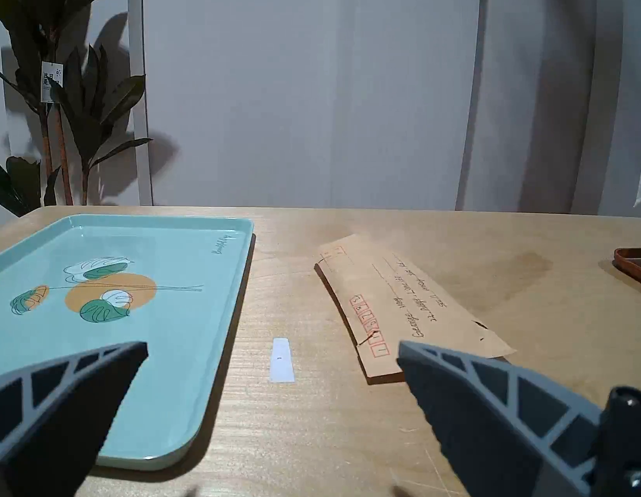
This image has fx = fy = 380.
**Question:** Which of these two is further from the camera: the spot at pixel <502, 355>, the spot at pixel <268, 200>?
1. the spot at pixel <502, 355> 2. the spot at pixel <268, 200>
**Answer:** 2

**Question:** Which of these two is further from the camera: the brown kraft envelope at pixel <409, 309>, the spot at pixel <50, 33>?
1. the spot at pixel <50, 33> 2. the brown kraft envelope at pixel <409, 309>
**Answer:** 1

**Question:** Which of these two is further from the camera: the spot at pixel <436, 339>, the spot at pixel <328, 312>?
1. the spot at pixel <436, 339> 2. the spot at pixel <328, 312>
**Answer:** 2

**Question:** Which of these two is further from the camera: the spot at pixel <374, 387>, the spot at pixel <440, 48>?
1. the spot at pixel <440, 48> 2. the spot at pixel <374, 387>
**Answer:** 1

